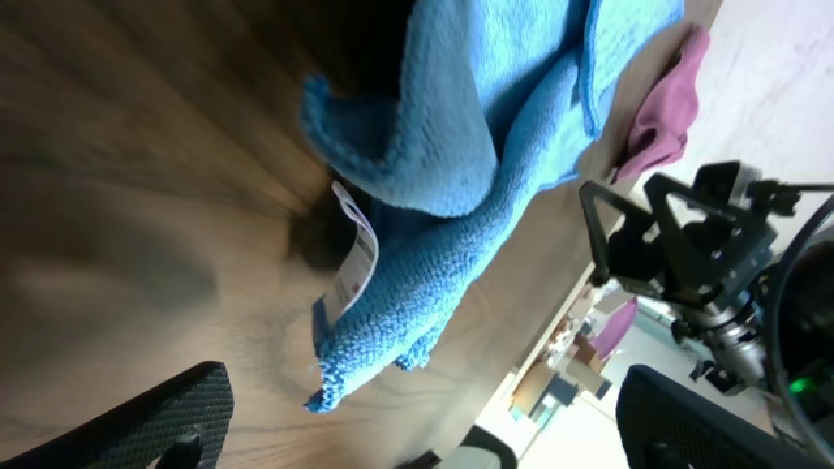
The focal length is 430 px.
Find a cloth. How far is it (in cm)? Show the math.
Position in the image: (667, 112)
Edge pixels: (647, 168), (698, 25)
Size in the image = √((698 − 647)² + (168 − 25)²) = 152 px
Actual size ≈ 18.2 cm
Distance = focal length × actual size / size in the image = 430 × 18.2 / 152 = 51.5 cm
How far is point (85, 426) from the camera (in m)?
0.064
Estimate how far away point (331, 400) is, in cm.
10.5
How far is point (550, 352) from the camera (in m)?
1.329
